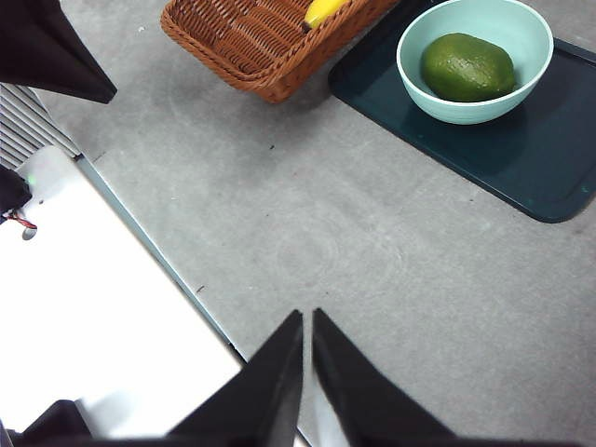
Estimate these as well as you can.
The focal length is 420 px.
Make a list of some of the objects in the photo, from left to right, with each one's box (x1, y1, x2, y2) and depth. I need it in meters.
1. brown wicker basket: [161, 0, 398, 103]; 0.491 m
2. dark tray: [330, 0, 596, 223]; 0.350 m
3. light green bowl: [397, 0, 554, 124]; 0.362 m
4. green avocado: [421, 33, 516, 102]; 0.348 m

